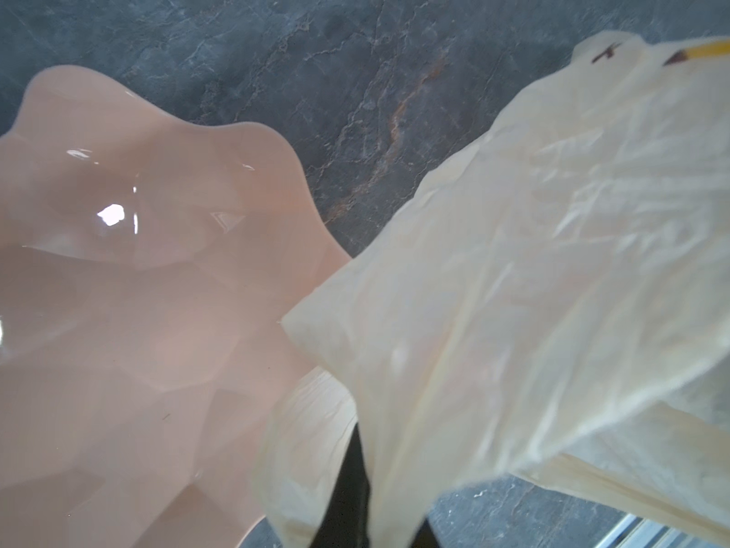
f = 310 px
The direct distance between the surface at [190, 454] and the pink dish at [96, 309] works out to 10.5 cm.
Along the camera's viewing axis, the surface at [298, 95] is 23.1 cm out.
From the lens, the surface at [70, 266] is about 19.1 cm away.
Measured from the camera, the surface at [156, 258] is 20.5 cm away.
